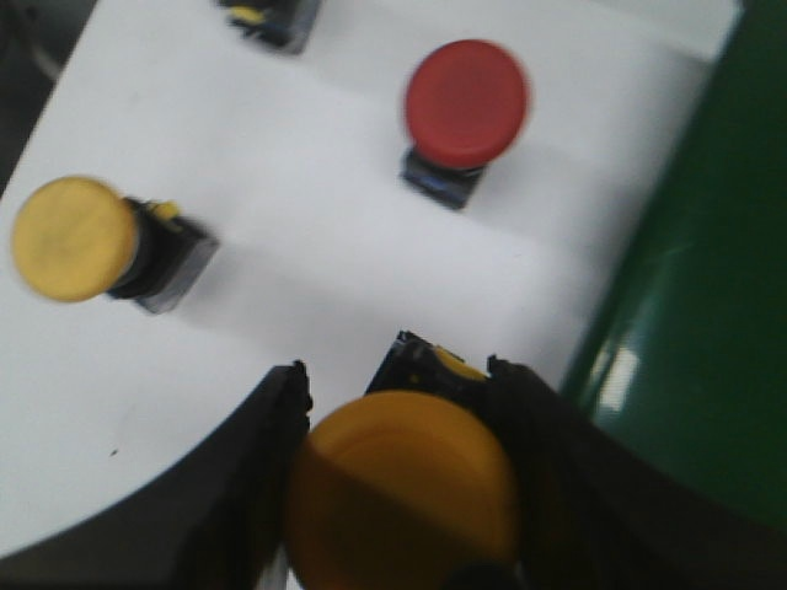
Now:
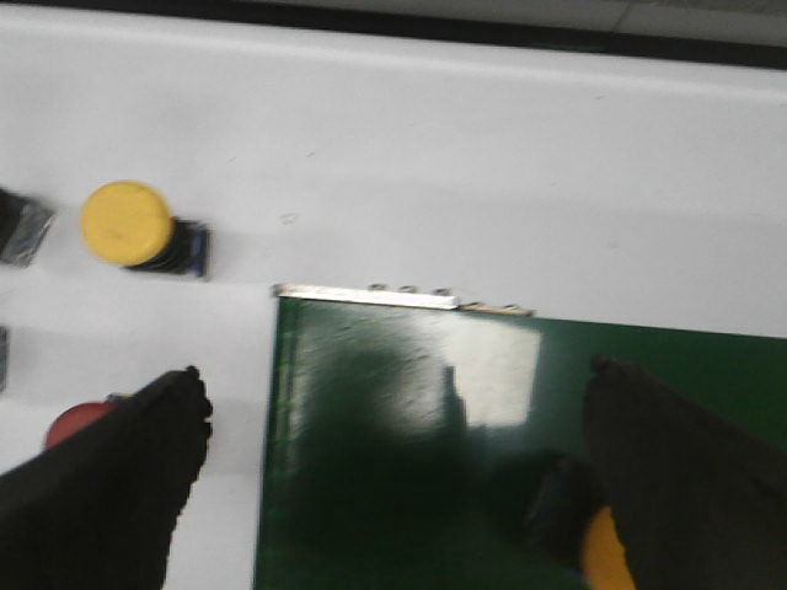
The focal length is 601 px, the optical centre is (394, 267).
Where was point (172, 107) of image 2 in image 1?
out of view
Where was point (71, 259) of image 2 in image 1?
out of view
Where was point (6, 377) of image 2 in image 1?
[305, 40]
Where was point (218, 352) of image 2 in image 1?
[557, 82]
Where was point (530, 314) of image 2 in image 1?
out of view
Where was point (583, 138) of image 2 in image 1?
out of view
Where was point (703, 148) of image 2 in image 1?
out of view
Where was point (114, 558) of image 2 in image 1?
on the gripper
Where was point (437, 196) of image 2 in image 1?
out of view
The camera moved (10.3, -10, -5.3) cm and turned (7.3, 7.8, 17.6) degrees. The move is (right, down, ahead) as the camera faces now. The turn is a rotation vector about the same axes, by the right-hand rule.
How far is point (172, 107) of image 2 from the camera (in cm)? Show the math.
Match in image 1: out of view, so can't triangulate
Depth ≈ 34.3 cm
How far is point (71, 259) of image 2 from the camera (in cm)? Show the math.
Match in image 1: out of view, so can't triangulate
Depth ≈ 32.5 cm
